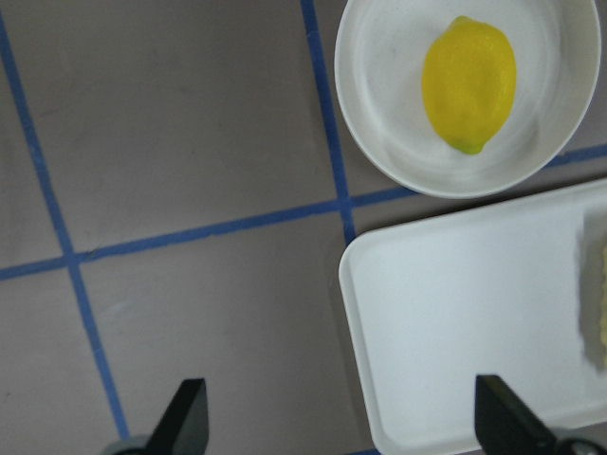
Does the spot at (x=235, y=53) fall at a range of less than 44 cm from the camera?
Yes
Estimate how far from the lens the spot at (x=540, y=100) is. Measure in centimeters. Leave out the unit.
35.0
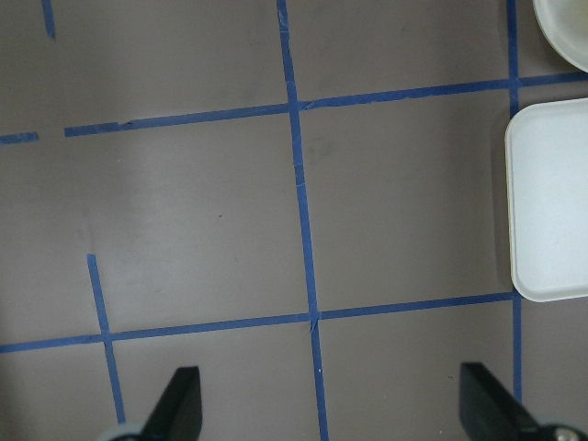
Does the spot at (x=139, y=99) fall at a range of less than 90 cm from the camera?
Yes
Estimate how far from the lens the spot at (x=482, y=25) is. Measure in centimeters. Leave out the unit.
44.5
